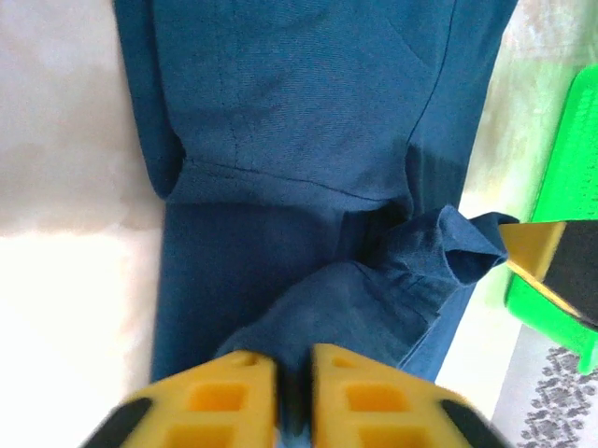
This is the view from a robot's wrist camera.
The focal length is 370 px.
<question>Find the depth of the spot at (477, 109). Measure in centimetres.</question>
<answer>About 25.7cm</answer>
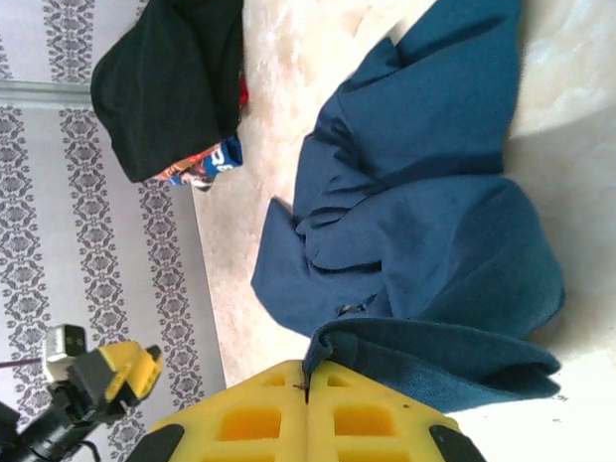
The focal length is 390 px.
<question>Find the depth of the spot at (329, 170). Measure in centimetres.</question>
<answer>About 36.2cm</answer>
